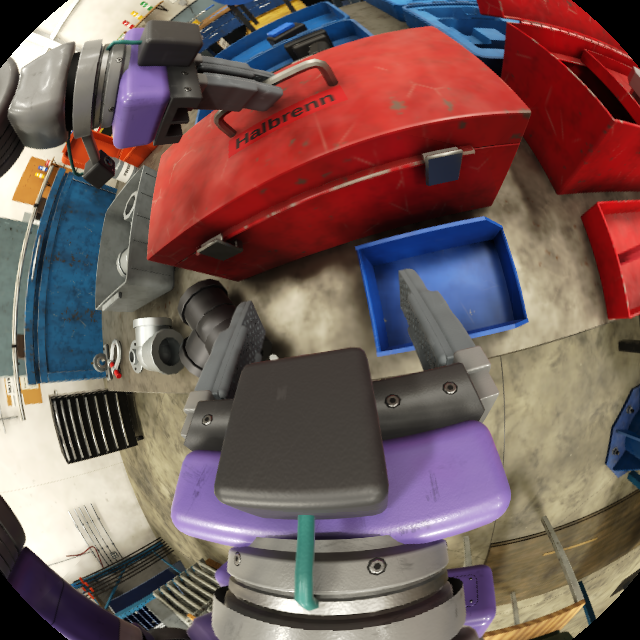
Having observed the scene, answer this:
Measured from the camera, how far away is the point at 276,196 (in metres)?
0.188

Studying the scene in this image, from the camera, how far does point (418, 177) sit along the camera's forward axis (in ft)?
0.604

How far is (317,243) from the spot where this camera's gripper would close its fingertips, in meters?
0.169

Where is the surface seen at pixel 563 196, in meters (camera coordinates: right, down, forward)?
(0.346, -0.175, 0.191)

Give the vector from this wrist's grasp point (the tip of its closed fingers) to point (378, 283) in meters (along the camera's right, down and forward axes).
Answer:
(0.068, -0.034, 0.138)

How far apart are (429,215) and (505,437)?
1.225 metres

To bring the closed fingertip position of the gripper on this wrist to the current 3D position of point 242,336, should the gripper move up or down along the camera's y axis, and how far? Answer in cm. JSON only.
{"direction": "down", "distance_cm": 2.0}

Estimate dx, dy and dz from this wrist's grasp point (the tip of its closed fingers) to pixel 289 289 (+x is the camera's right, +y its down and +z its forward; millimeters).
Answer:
(-48, -33, 191)

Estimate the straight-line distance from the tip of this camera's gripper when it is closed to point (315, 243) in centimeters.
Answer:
16.8

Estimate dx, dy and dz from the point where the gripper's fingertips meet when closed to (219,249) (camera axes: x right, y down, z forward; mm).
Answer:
(-107, -60, 70)

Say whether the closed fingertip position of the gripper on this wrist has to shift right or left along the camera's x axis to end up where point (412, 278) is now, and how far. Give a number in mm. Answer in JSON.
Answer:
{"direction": "right", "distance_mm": 48}

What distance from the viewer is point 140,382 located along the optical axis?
1.716ft

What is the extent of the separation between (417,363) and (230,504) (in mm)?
279

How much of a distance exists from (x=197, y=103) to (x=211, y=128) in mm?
157

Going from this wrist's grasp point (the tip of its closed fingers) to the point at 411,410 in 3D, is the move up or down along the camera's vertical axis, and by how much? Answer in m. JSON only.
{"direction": "down", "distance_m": 0.036}

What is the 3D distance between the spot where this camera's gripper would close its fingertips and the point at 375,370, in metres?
0.171

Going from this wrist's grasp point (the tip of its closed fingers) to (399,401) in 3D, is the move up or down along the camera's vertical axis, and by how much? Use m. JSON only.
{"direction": "down", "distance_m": 0.034}

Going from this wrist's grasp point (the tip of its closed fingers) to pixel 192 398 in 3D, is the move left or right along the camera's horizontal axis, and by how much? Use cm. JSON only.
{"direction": "left", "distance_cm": 6.1}

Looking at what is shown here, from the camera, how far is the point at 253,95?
13.0 cm

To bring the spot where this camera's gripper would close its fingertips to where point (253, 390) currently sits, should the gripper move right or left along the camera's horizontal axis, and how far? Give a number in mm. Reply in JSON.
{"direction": "left", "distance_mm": 20}
